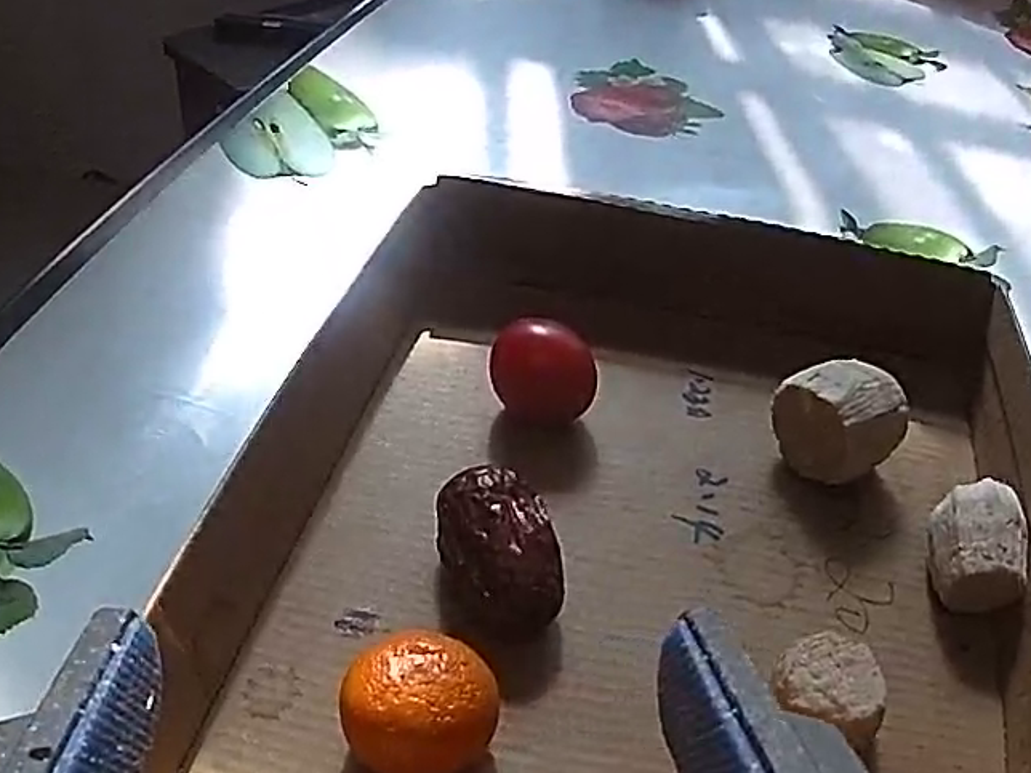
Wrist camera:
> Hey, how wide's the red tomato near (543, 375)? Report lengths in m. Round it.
0.03 metres
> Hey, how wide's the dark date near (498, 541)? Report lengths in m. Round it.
0.03 metres
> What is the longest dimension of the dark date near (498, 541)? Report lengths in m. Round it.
0.04 metres
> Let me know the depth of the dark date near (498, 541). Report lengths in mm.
228 millimetres
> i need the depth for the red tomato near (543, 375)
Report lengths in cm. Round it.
28 centimetres
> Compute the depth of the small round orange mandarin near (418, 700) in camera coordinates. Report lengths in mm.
193 millimetres
